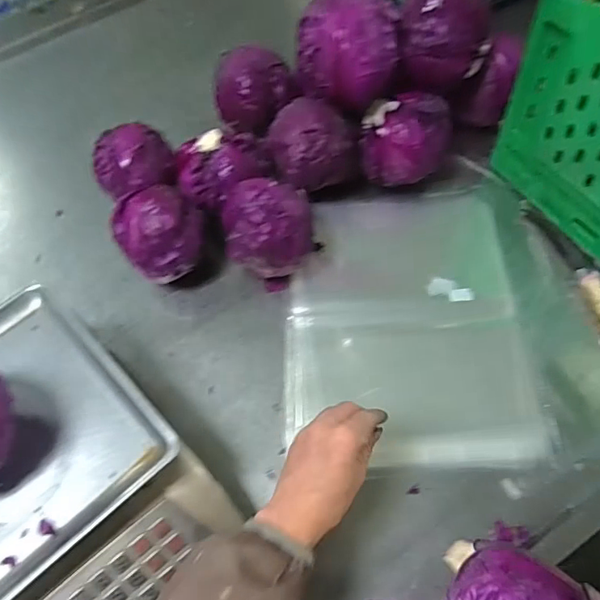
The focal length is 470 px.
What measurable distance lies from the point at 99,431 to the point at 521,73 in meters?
0.605

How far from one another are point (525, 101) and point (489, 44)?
3.04 inches

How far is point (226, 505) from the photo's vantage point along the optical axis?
16.87 inches

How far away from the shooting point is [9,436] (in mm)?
378

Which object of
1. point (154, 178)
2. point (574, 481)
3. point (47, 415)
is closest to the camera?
point (47, 415)

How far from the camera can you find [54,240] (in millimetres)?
657

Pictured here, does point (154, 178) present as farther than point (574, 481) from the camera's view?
Yes

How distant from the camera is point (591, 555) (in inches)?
43.97

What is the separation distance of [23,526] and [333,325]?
0.369 meters

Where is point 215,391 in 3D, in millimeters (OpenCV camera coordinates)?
(-99, 110, 542)

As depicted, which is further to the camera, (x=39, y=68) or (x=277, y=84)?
(x=39, y=68)

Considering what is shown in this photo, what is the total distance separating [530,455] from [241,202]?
0.413m

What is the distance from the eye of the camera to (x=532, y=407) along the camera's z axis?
1.666 feet

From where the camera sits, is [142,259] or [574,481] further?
[142,259]

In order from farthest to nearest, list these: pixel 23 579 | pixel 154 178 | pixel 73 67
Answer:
pixel 73 67 > pixel 154 178 > pixel 23 579

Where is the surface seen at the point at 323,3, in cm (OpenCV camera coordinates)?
(2.5, -31.1, 56.1)

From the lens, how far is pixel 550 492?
1.492 feet

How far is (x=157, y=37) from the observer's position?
841mm

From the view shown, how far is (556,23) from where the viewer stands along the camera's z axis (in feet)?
1.741

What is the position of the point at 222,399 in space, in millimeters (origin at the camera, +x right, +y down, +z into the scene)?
(-90, 117, 537)

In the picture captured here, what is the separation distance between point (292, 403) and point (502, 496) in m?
0.237

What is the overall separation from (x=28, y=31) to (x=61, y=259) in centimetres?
49.2

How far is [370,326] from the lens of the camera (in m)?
0.568
